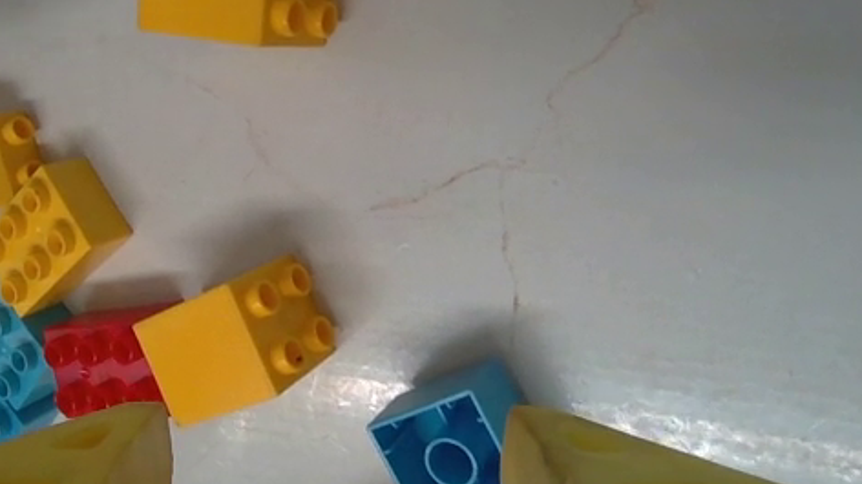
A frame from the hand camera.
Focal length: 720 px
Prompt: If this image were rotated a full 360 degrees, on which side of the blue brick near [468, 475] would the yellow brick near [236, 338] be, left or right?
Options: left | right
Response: left

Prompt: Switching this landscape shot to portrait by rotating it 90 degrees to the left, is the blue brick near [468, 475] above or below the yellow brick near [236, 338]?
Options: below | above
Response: above

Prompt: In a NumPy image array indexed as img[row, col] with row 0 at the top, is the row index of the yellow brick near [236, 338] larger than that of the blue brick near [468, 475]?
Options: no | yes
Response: no

